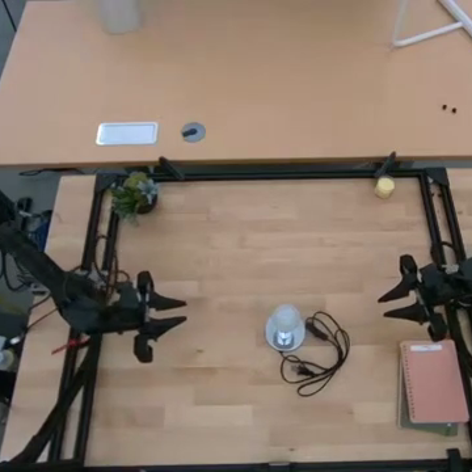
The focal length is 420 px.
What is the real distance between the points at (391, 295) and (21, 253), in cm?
73.7
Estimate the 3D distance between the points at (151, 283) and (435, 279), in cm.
59.6
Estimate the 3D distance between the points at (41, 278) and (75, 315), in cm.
12.2
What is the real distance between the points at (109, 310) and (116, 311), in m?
0.015
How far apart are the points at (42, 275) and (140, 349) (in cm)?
24.3
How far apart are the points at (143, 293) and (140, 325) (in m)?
0.088
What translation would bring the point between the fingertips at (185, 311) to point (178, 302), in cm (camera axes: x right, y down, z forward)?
-1.4, -1.9, 0.4
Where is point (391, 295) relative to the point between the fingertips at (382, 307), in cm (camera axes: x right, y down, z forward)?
2.2, -2.4, 0.8
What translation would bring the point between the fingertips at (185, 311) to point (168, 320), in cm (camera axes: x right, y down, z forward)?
-2.9, 1.4, -2.6
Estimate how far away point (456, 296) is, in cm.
84.1
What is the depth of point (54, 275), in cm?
82.4
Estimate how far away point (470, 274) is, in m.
0.768
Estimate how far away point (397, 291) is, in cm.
88.1
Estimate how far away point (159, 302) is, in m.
0.872
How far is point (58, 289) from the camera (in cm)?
83.0
